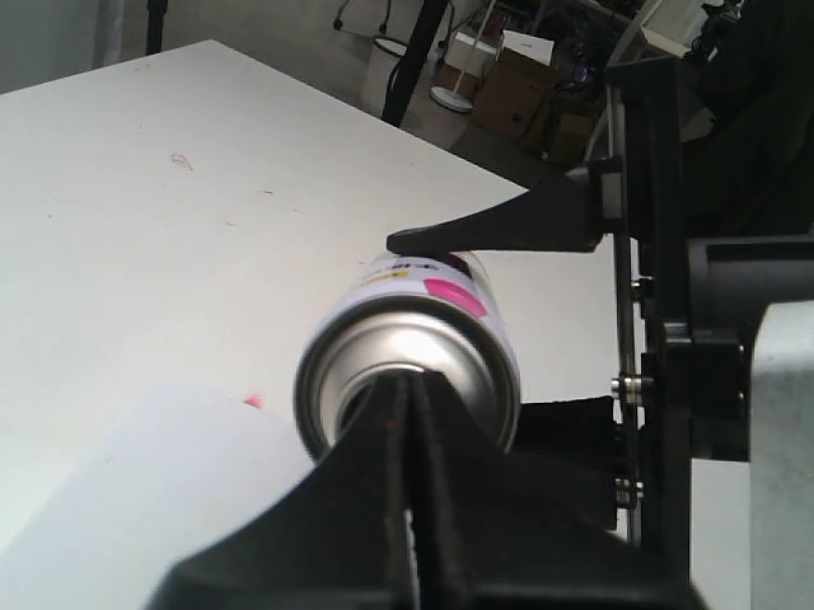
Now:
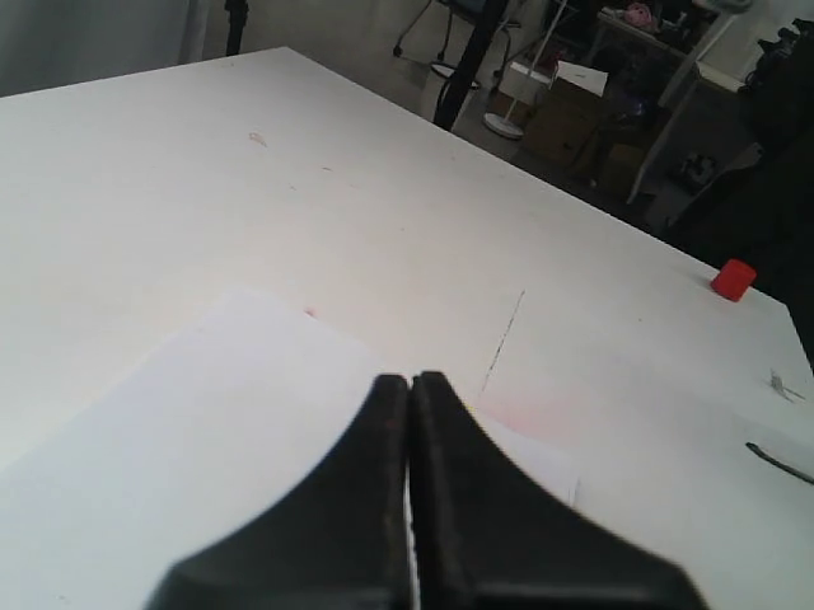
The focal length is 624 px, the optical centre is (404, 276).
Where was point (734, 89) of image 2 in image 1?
[680, 54]
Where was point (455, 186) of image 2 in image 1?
[415, 198]
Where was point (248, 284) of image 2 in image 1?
[171, 367]
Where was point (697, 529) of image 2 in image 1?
out of view
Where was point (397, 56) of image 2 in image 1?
[338, 29]
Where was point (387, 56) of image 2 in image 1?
[327, 30]
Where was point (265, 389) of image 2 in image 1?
[196, 526]
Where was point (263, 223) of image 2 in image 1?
[190, 275]
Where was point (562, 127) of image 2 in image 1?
[511, 99]
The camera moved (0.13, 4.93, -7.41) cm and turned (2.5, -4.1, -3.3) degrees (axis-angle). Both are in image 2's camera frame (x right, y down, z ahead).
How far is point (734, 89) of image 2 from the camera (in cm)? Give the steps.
In image 1: (680, 54)
Lens distortion: small
With the camera's turn undone = (680, 54) rotated by (-2.5, 4.1, 3.3) degrees = (743, 95)
Shift in x = 743 − 734 = 9 px, too small to triangulate
Depth ≈ 293.3 cm
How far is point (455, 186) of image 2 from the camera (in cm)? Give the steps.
In image 1: (415, 198)
Lens distortion: small
With the camera's turn undone = (415, 198) rotated by (-2.5, 4.1, 3.3) degrees = (463, 227)
Shift in y = 227 − 186 = 41 px
Pixels from centre = 227 − 276 = -49 px
Depth = (focal length × move down − pixels from centre × move ahead) ÷ shift = (624 × 4.93 − (-49) × (-7.41)) ÷ 41 = (3076.32 − 363.09) ÷ 41 = 2713.23 ÷ 41 = 66.2 cm
